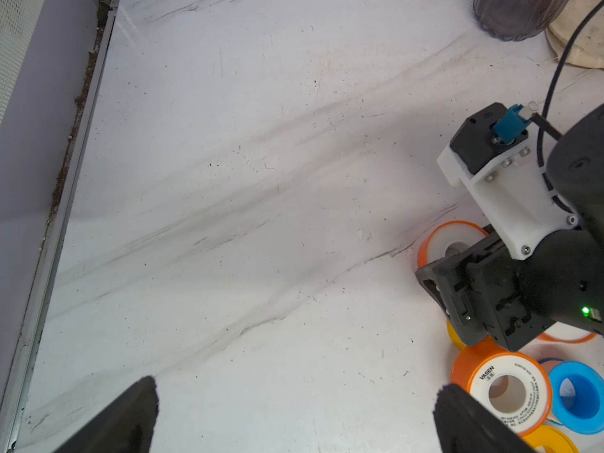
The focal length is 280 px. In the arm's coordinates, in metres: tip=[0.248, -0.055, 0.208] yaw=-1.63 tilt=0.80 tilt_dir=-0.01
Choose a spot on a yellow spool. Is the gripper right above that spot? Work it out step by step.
Yellow spool: at (546, 437)
Going straight down, the gripper lands at: (315, 363)
Gap right in the picture: about 0.199 m
Gap up in the picture: about -0.054 m
Picture right, in the arm's axes = (cos(yaw), sin(yaw)) = (cos(-1.63), sin(-1.63)) = (-0.059, -0.998)
Picture up, in the arm's axes = (-sin(yaw), cos(yaw)) = (0.998, -0.059)
Move = gap right * picture right + gap up * picture up = 0.199 * (-0.059, -0.998) + (-0.054) * (0.998, -0.059) = (-0.066, -0.195) m
Goal = tip + move = (0.248, -0.055) + (-0.066, -0.195) = (0.182, -0.250) m
Length of the move = sqrt((-0.066)^2 + (-0.195)^2) = 0.206 m
Lined up (within 0.02 m)? 0.206 >= 0.02, so no
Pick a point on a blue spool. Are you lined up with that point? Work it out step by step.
Blue spool: at (584, 413)
Going straight down, the gripper lands at: (315, 363)
Gap right in the picture: about 0.237 m
Gap up in the picture: about -0.037 m
Picture right, in the arm's axes = (cos(yaw), sin(yaw)) = (cos(-1.63), sin(-1.63)) = (-0.059, -0.998)
Picture up, in the arm's axes = (-sin(yaw), cos(yaw)) = (0.998, -0.059)
Move = gap right * picture right + gap up * picture up = 0.237 * (-0.059, -0.998) + (-0.037) * (0.998, -0.059) = (-0.051, -0.234) m
Goal = tip + move = (0.248, -0.055) + (-0.051, -0.234) = (0.197, -0.289) m
Length of the move = sqrt((-0.051)^2 + (-0.234)^2) = 0.239 m
Lined up (within 0.02 m)? 0.239 >= 0.02, so no
